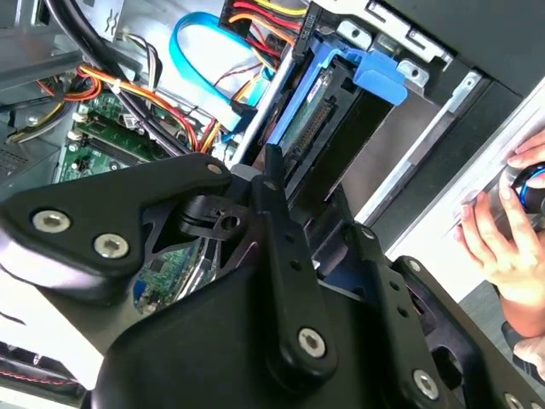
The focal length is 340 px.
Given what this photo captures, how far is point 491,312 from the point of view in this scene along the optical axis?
5.396 ft

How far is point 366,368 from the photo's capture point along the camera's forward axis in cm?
7.4

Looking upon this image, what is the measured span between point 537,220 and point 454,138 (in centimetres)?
30.8

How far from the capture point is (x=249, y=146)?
0.653 ft

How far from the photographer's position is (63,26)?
19.3cm

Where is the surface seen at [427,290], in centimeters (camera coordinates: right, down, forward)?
(5.1, 2.9, 10.9)

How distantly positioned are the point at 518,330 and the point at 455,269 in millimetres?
194

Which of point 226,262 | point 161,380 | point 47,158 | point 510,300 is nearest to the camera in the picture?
point 161,380

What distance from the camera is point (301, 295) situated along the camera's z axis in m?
0.07

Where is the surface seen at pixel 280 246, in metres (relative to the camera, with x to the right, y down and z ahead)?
(0.002, 0.011, 0.087)

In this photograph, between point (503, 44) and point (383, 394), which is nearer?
point (383, 394)

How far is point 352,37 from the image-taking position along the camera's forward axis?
0.16 meters

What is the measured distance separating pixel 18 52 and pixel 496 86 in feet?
0.89

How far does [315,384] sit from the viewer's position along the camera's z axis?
61 millimetres

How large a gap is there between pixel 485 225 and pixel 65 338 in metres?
0.41

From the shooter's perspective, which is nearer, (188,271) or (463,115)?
(463,115)

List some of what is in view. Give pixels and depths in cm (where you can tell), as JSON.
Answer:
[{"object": "blue flat cable", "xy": [180, 59]}, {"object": "disk", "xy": [317, 107], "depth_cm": 13.7}]

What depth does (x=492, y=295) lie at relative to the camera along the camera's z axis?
158.7 centimetres
